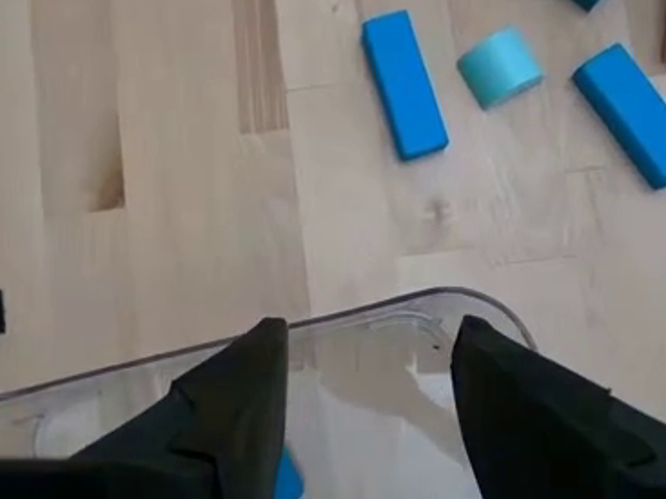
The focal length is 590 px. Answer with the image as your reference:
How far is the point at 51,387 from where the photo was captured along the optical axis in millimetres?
314

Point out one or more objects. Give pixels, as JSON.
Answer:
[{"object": "clear bin", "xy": [465, 300]}]

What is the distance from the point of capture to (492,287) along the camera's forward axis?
0.308m

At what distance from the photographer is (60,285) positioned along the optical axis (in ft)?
1.045

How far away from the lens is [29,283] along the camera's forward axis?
12.57 inches

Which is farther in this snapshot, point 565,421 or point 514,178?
point 514,178

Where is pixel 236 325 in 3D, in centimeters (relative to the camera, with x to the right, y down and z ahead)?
(-5.1, 4.0, 31.3)

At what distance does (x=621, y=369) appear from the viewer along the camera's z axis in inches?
11.89

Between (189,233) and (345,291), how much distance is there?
0.294ft

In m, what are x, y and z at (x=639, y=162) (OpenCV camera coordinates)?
(0.157, -0.045, 0.303)

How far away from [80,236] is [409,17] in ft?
0.697

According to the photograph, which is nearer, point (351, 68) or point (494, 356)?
point (494, 356)

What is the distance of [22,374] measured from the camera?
0.316 metres

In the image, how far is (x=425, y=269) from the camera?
31.0 centimetres

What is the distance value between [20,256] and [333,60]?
0.665 feet

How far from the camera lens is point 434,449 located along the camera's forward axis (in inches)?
11.93

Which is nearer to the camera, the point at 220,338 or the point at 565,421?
the point at 565,421

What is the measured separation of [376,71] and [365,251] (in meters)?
0.094
